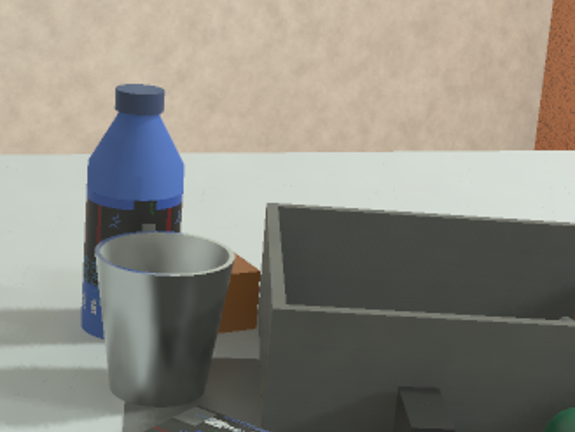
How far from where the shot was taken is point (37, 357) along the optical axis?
2.833 feet

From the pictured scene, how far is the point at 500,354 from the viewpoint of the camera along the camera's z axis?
0.769 meters

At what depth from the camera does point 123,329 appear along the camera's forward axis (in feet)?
2.601

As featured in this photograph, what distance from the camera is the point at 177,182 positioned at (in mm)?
884

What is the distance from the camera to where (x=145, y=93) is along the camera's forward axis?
0.869 meters

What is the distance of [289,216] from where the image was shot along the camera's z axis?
944mm

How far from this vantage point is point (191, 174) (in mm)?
1287

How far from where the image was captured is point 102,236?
2.891ft

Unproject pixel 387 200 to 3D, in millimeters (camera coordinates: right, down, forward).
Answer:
(88, -14, 1254)

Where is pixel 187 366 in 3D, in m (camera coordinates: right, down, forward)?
(-0.056, 0.084, 0.802)

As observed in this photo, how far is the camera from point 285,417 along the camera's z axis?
77.6cm

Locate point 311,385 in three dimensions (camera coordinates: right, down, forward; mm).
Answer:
(13, 92, 771)
